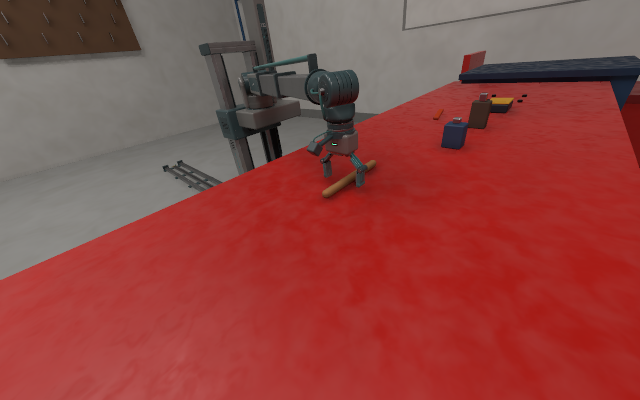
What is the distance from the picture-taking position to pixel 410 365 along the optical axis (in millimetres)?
271

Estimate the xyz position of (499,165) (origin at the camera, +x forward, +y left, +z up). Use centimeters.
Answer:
(65.8, -49.6, 9.5)

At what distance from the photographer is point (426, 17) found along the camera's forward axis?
3.105 m

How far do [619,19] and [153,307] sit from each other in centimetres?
392.4

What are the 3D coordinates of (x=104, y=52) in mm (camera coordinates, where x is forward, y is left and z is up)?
(4115, 3726, 2551)

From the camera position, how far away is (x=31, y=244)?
2125 mm

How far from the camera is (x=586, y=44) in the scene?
7.706ft

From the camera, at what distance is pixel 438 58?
3.224m

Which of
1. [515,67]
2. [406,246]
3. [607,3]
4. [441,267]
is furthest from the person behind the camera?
[607,3]

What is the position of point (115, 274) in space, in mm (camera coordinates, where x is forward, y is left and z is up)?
(450, 387, -141)

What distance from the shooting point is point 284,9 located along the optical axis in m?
4.530

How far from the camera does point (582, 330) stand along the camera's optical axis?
0.928ft

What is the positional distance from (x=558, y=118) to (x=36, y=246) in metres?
3.689

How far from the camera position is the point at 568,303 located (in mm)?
312

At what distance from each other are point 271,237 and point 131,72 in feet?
19.138

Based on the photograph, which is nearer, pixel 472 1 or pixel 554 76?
pixel 554 76

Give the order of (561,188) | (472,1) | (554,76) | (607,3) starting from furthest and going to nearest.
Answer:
(472,1)
(607,3)
(554,76)
(561,188)

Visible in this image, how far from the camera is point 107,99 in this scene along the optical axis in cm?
435.3

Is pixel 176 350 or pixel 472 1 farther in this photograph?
pixel 472 1

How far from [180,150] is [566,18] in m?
5.312

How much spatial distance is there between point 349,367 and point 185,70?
20.934ft

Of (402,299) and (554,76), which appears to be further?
(554,76)

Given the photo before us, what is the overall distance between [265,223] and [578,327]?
1.683 feet
